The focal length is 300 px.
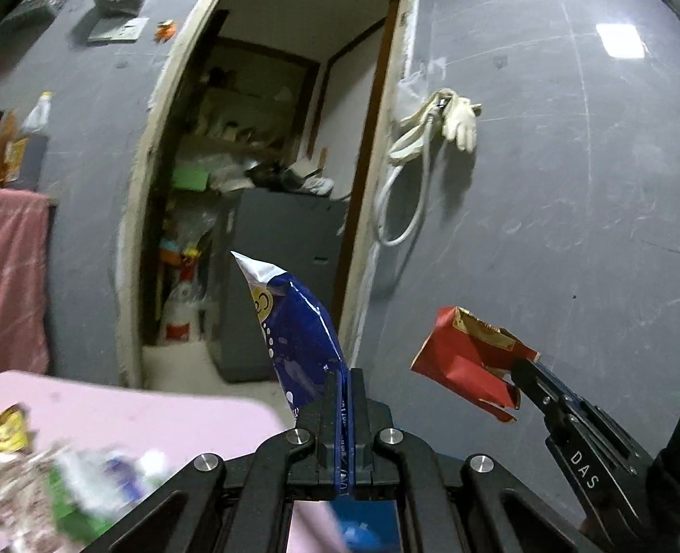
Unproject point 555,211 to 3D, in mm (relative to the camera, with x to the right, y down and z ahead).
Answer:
(492, -161, 533)

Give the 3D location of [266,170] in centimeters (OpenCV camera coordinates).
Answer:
(-35.1, -51.3, 132.4)

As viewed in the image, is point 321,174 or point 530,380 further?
point 321,174

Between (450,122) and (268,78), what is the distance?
176.0cm

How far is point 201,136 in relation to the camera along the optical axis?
165.6cm

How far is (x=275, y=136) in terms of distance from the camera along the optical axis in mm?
1952

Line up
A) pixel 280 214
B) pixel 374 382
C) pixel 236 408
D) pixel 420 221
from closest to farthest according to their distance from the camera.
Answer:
pixel 236 408 → pixel 420 221 → pixel 374 382 → pixel 280 214

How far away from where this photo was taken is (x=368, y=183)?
3.109ft

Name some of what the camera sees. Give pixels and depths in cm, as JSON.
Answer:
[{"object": "pink table", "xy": [157, 406], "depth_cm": 28.4}, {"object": "blue wrapper", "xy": [298, 334], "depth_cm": 13.8}]

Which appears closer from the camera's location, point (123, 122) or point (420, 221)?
point (123, 122)

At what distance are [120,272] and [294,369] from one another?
0.713 meters

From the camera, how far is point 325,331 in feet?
0.426

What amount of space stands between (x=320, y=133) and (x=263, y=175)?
72.2cm

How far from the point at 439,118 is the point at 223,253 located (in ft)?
3.285

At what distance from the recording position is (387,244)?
85.8 cm

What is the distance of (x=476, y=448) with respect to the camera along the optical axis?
621mm

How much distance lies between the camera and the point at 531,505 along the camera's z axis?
0.129 feet

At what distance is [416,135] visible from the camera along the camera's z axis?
0.799m
